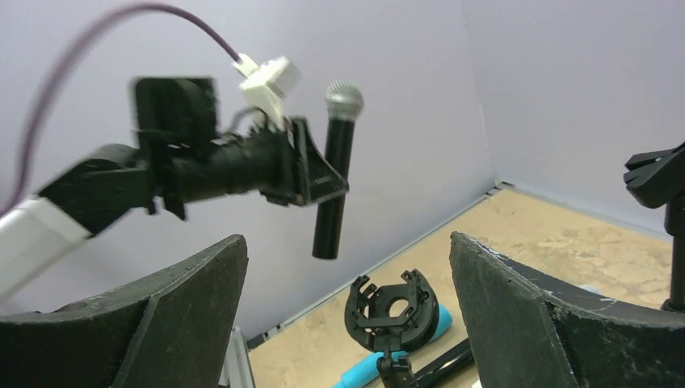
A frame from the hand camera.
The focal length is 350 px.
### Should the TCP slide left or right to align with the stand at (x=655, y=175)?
right

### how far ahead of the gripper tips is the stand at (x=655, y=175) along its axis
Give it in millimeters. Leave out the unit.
114

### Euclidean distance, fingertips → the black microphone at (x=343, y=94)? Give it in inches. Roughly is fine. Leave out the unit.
11

